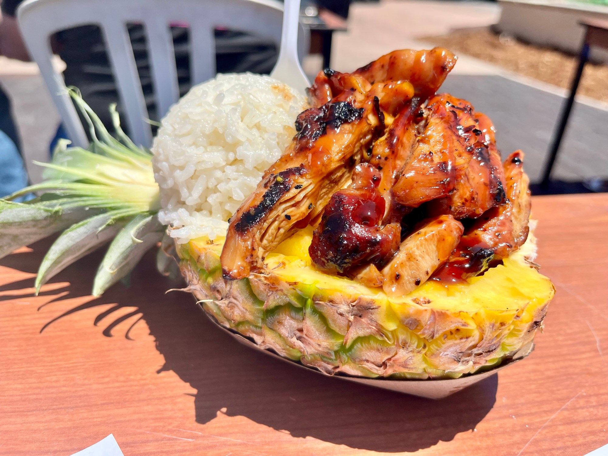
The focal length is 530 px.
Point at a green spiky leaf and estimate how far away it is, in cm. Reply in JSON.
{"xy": [80, 242], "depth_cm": 27.8}
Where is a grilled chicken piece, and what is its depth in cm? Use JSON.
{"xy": [302, 176], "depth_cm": 21.8}
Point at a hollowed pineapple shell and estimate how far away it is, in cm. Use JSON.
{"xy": [371, 315], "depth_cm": 20.3}
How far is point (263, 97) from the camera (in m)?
0.26
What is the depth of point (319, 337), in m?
0.22
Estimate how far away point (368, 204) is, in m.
0.21
